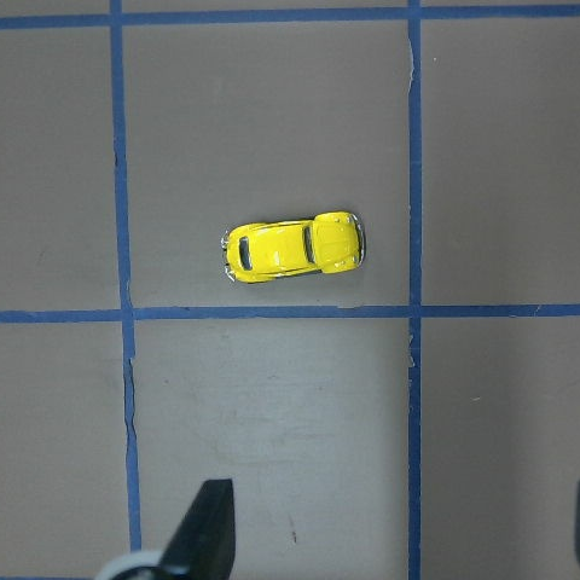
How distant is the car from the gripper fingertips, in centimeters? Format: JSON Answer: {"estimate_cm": 28.9}
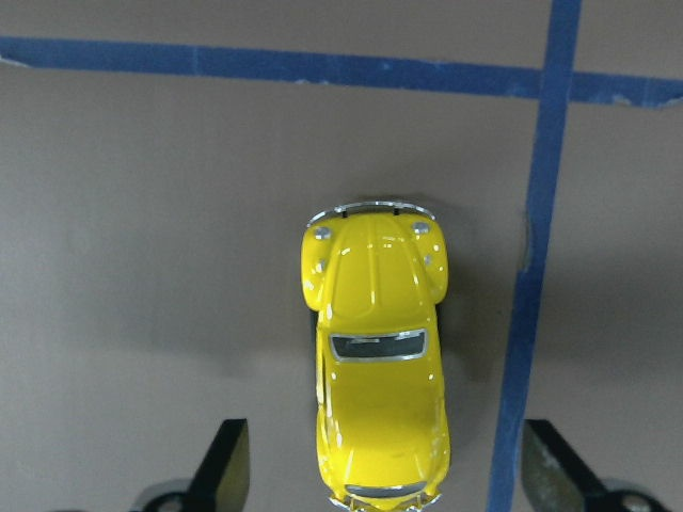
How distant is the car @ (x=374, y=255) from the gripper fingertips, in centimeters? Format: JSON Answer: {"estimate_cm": 5.9}
